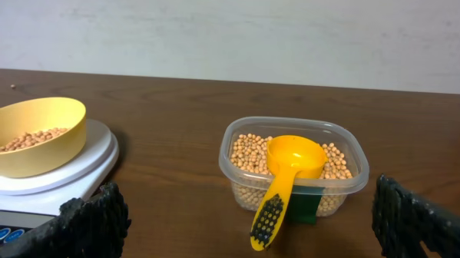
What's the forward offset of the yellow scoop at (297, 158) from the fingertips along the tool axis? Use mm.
around 168 mm

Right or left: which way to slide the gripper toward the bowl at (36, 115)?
left

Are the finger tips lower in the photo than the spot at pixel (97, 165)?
yes

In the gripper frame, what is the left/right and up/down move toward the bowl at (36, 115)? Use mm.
left: 278 mm, down: 62 mm

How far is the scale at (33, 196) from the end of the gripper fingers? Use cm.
around 29.4 cm

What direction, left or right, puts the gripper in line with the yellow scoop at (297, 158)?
right

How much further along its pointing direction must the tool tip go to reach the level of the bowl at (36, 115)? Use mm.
around 228 mm

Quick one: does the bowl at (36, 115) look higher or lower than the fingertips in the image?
higher

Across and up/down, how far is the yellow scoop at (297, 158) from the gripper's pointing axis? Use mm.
right: 60 mm, down: 88 mm

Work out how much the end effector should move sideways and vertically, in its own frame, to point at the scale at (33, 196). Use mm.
left: 231 mm, down: 119 mm

